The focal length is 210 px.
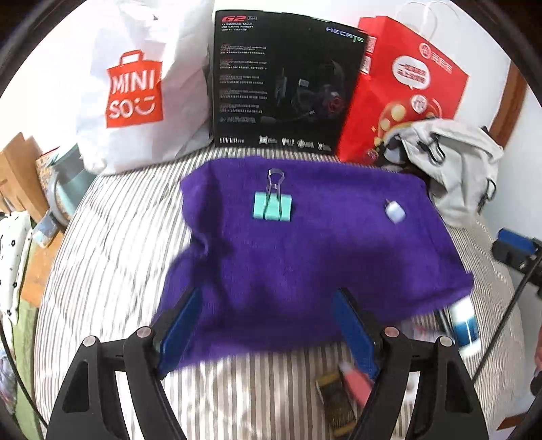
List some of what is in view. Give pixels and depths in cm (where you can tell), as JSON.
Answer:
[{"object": "white shopping bag", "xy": [135, 84], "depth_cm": 15.8}, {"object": "mint green binder clip", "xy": [272, 205], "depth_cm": 23.2}, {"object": "grey backpack", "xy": [450, 162]}, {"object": "pink tube", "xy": [356, 382], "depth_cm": 13.5}, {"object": "dark yellow packet", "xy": [335, 402], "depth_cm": 12.5}, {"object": "blue label", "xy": [464, 321]}]

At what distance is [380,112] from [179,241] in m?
0.34

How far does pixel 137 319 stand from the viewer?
161mm

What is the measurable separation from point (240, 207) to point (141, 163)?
0.597 ft

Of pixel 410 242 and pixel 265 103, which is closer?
pixel 410 242

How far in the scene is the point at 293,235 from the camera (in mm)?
228

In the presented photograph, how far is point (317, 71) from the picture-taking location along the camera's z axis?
0.22 meters

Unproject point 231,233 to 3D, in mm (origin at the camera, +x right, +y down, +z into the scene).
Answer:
(-39, -2, 221)

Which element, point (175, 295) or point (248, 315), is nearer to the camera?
point (175, 295)

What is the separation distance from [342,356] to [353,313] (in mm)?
112

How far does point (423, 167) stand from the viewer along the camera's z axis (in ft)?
0.80

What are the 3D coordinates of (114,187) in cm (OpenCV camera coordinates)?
(-24.3, -7.5, 25.9)

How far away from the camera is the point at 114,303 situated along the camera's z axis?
16.5 cm

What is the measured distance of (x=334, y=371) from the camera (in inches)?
5.93

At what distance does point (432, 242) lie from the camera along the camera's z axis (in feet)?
0.78

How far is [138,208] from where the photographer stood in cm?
24.1

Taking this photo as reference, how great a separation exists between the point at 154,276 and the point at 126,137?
0.19 m

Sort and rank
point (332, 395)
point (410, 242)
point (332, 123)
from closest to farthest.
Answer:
point (332, 395), point (410, 242), point (332, 123)
